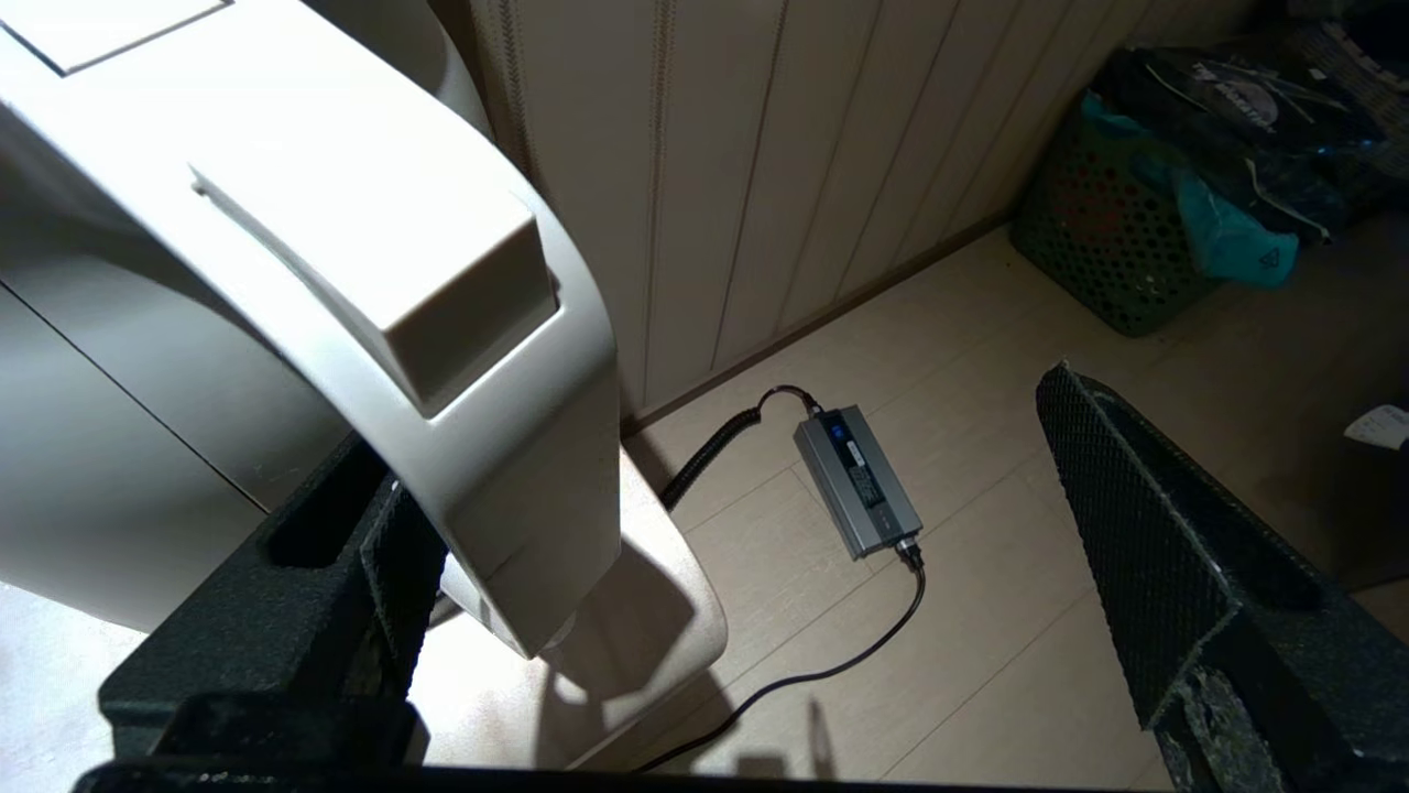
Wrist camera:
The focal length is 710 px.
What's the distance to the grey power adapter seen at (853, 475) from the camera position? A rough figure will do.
106 cm.
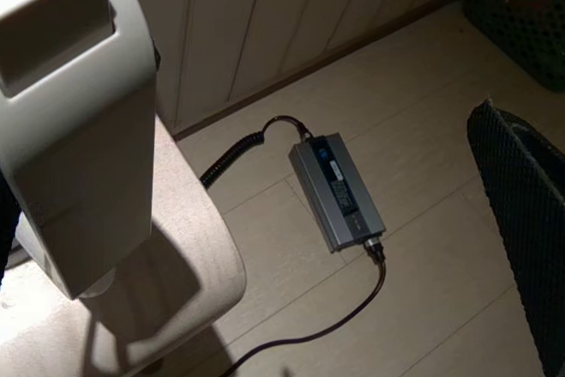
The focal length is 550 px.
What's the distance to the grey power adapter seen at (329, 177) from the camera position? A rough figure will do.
108 cm.
